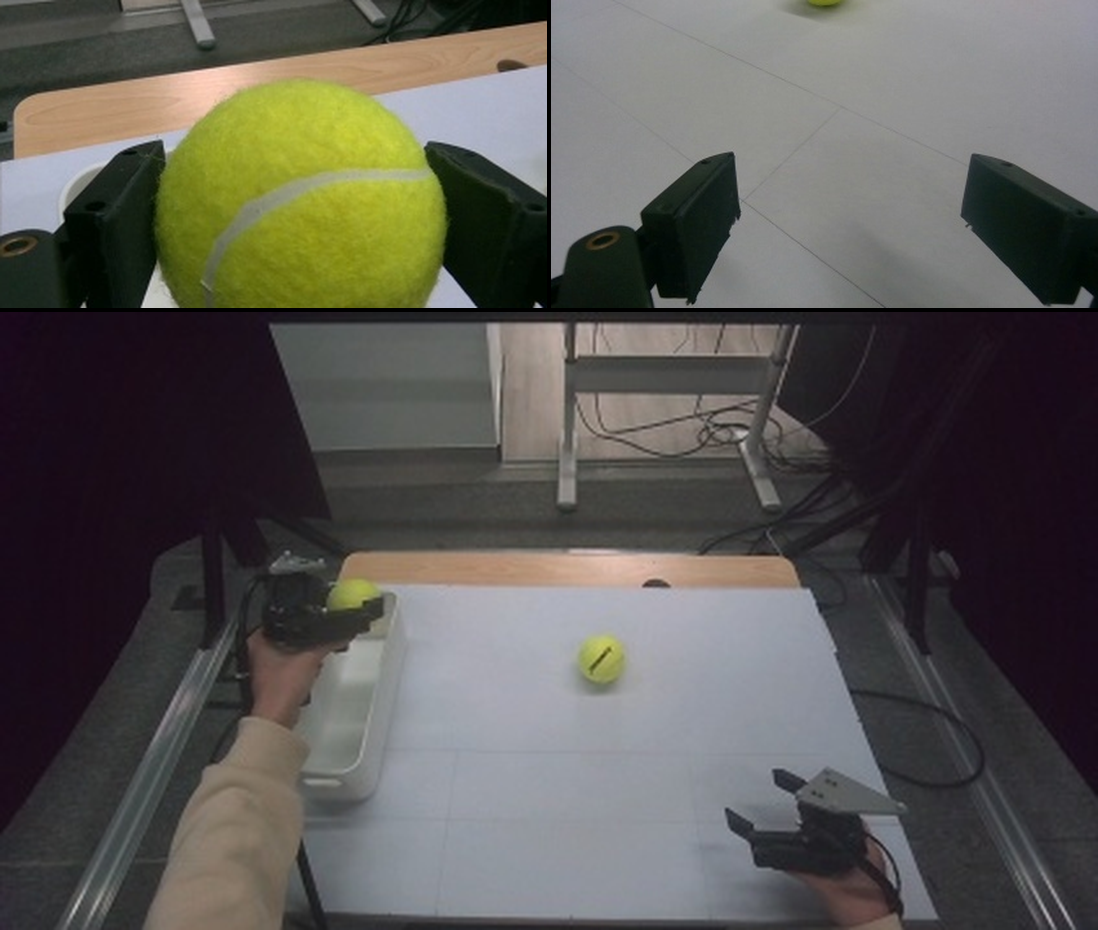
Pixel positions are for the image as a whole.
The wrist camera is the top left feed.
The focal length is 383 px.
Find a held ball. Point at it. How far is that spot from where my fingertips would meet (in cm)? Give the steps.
Where the fingertips would meet: at (285, 184), depth ≈ 10.8 cm
Held ball: at (301, 224), depth ≈ 7.3 cm
Ahead = object depth − fingertip depth = 7.3 − 10.8 = -3.5 cm
Right of the fingertips ≈ 0.2 cm
Down from the fingertips ≈ 0.9 cm
Straight-line distance = √(ahead² + right² + down²) = √((-3.5)² + 0.2² + 0.9²) = 3.6 cm
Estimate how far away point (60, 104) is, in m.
0.361
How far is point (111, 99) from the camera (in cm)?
37.2
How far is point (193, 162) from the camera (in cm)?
8.4
